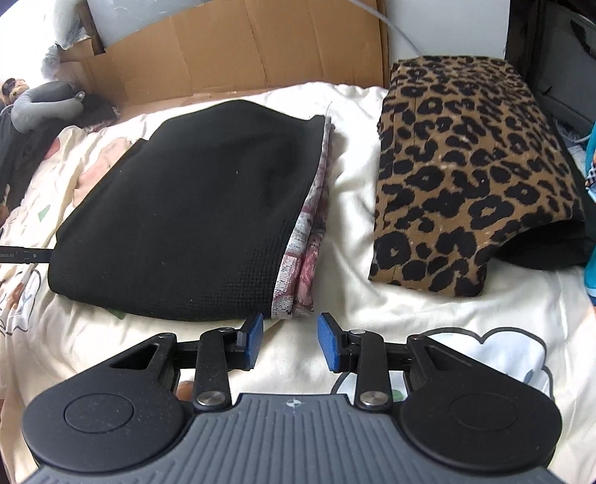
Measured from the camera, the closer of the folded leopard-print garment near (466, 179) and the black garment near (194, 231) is the folded leopard-print garment.
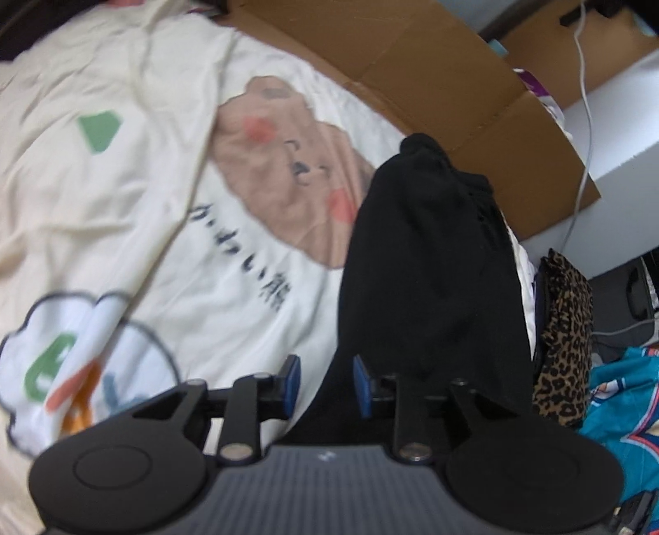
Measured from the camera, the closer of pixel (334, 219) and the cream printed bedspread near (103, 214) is the cream printed bedspread near (103, 214).
